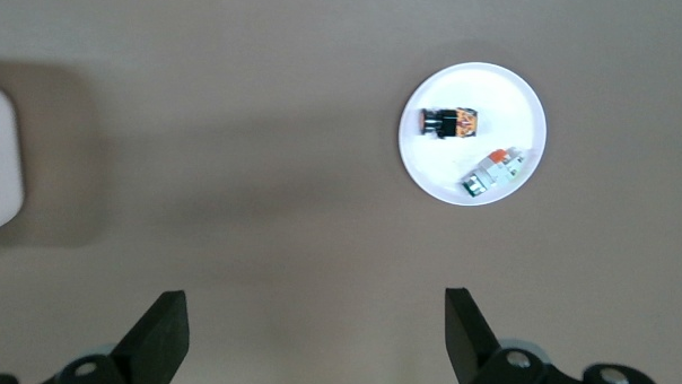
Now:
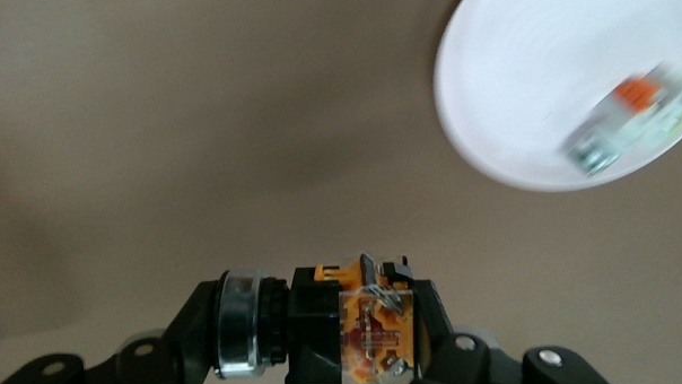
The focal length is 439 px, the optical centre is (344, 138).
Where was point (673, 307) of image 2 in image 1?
[511, 315]
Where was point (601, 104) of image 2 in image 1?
[482, 161]
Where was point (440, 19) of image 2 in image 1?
[409, 94]
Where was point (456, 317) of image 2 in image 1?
[375, 296]
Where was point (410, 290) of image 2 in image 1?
on the gripper
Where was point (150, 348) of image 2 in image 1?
on the gripper
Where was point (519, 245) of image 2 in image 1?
[425, 246]
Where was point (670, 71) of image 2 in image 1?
[515, 149]
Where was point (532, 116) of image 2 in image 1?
[445, 159]
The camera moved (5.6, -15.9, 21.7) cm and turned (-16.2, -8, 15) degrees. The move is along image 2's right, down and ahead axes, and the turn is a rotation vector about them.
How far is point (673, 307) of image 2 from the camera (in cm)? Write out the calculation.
Match in image 1: (511, 315)
Lens distortion: small
Without the rotation = (511, 315) rotated by (16.2, 8, -15) degrees = (599, 134)
Shift in y = 134 - 307 = -173 px
Pixels from centre = 134 - 138 = -4 px
Depth = (focal length × move down - pixels from centre × move ahead) / shift = (439 × (-15.9) - (-4) × 21.7) / (-173) = (-6980.1 - (-86.8)) / (-173) = -6893.3 / (-173) = 39.8 cm
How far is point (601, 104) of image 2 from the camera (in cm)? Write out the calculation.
Match in image 1: (482, 161)
Lens distortion: small
Without the rotation = (482, 161) rotated by (16.2, 8, -15) degrees = (544, -15)
Shift in y = -15 - 104 = -119 px
Pixels from centre = -15 - 138 = -153 px
Depth = (focal length × move down - pixels from centre × move ahead) / shift = (439 × (-15.9) - (-153) × 21.7) / (-119) = (-6980.1 - (-3320.1)) / (-119) = -3660 / (-119) = 30.8 cm
